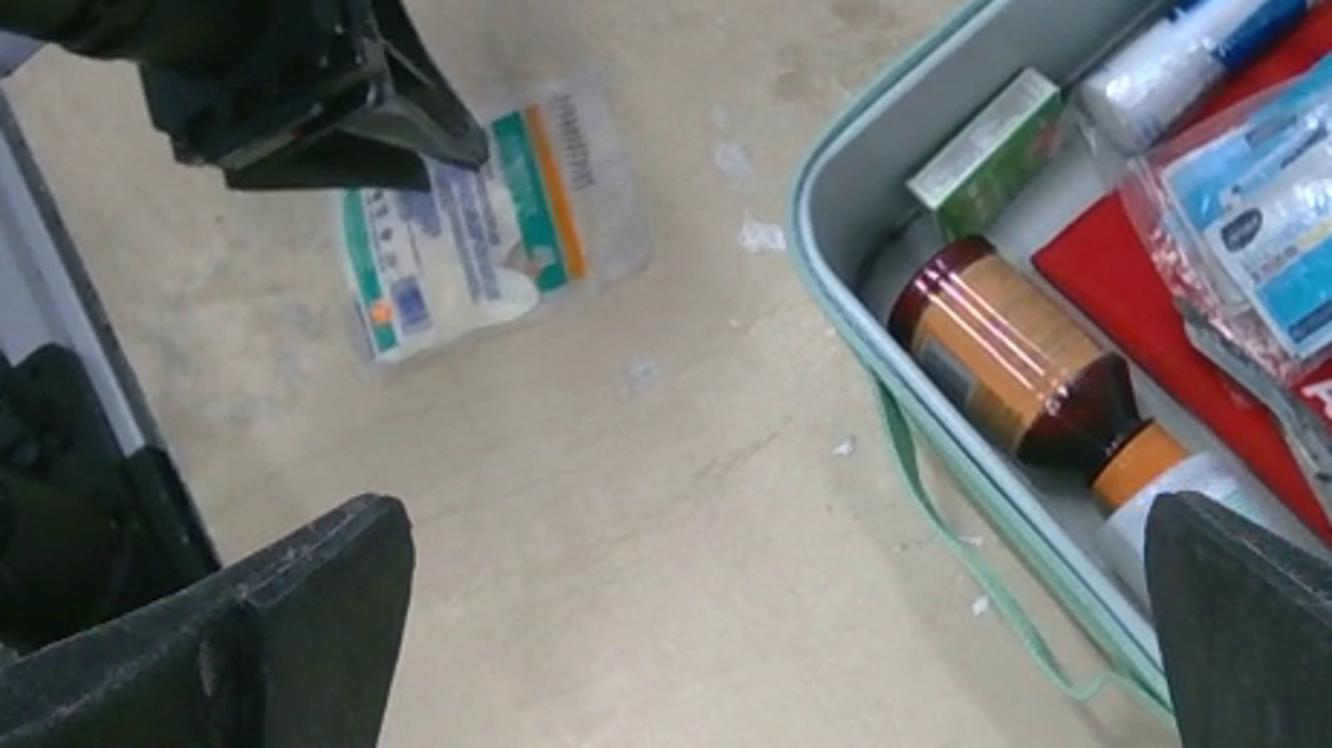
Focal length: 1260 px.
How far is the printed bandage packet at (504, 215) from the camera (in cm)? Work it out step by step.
Actual size ≈ 12.6 cm
Opposite edges: (350, 277), (629, 166)
Apparent size = sqrt((629 - 350)^2 + (277 - 166)^2) = 300 px
Distance = focal length * actual size / apparent size = 1260 * 12.6 / 300 = 52.9 cm
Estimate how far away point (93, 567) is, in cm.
47.0
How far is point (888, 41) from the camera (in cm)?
47.7
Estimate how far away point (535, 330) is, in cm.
48.4
